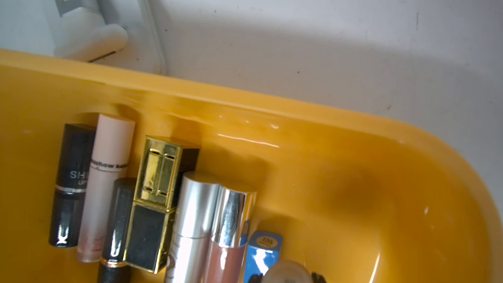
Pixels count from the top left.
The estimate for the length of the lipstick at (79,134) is 0.076 metres.
